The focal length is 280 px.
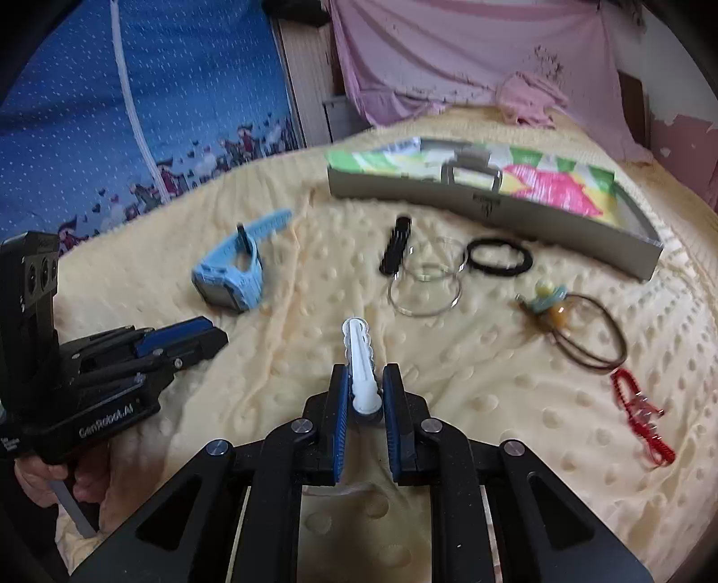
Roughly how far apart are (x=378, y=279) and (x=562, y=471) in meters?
0.149

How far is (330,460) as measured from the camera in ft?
0.214

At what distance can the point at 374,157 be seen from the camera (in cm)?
35.3

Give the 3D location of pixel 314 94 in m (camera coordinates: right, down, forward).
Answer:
(-0.254, -1.148, 1.190)

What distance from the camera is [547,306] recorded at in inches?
4.80

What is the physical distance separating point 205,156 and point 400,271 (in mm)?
958

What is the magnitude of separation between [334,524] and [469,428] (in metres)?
0.061

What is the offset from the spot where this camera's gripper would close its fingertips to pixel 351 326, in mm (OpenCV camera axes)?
(-6, -24, 14)

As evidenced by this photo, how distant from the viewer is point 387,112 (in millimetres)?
1131

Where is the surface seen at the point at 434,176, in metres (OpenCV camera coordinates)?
(0.096, -0.165, 0.325)

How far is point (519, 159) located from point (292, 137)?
43.83 inches

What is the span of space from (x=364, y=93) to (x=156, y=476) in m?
1.589

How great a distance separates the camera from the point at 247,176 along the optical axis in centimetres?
39.2

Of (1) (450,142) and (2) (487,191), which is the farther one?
(1) (450,142)

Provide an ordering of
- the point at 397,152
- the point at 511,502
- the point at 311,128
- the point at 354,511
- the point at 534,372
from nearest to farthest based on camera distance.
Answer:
the point at 511,502, the point at 354,511, the point at 534,372, the point at 397,152, the point at 311,128

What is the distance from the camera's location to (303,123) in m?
1.219

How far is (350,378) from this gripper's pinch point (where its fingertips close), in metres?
0.014

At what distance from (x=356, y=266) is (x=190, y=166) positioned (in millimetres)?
906

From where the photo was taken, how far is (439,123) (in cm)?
77.4

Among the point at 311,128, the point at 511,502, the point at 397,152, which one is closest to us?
the point at 511,502

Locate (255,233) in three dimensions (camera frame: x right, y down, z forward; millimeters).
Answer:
(-91, -60, 221)

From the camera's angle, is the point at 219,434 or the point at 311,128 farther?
the point at 311,128

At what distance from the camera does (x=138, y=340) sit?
14.4 centimetres

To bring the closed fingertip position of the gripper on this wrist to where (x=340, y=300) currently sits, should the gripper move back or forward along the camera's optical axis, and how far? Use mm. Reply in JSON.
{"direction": "forward", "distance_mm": 41}

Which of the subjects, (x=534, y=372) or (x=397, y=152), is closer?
(x=534, y=372)

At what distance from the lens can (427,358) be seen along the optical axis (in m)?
0.127

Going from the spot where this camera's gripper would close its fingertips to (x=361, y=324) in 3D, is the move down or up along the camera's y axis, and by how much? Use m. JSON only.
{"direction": "up", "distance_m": 0.025}
